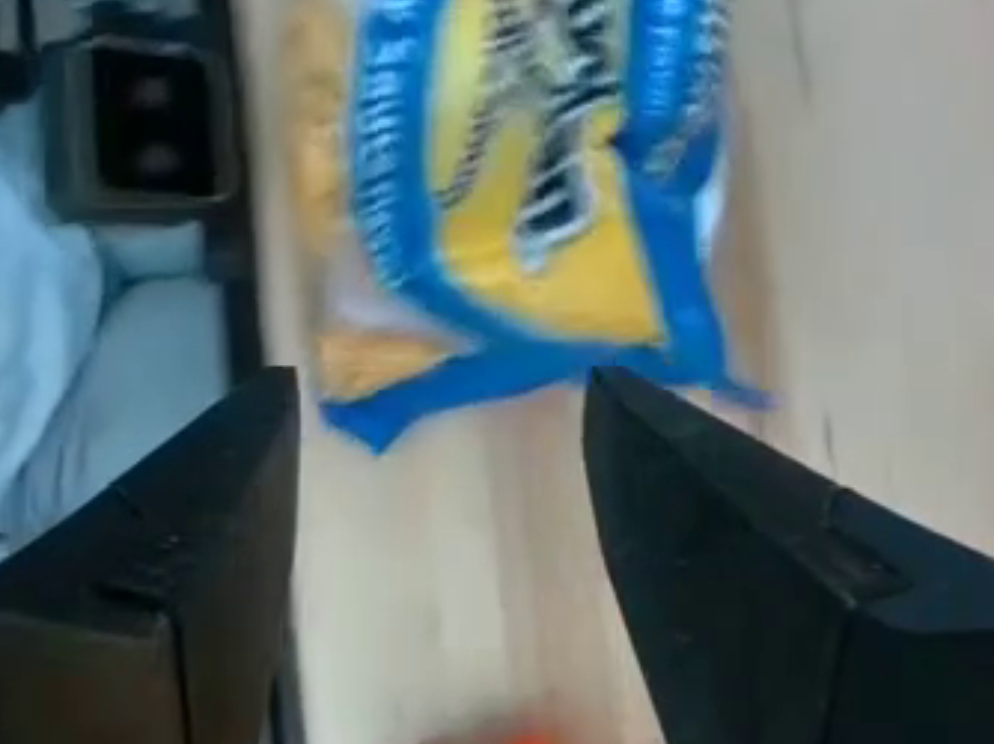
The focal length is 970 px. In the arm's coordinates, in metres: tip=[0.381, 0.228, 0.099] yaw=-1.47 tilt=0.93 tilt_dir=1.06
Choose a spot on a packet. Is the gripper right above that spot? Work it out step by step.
Packet: pixel (507, 19)
Where the gripper would land: (810, 406)
Error right in the picture ≈ -0.030 m
Error up in the picture ≈ 0.067 m
Picture right, in the arm's axes = (cos(yaw), sin(yaw)) = (cos(-1.47), sin(-1.47)) = (0.101, -0.995)
Picture up, in the arm's axes = (-sin(yaw), cos(yaw)) = (0.995, 0.101)
Move = error right · picture right + error up · picture up = -0.030 · (0.101, -0.995) + 0.067 · (0.995, 0.101) = (0.064, 0.037) m
New position = tip + move = (0.381, 0.228) + (0.064, 0.037) = (0.445, 0.265) m
Distance to move = √(0.064² + 0.037²) = 0.074 m
Lined up (within 0.02 m)? 0.074 ≥ 0.02, so no
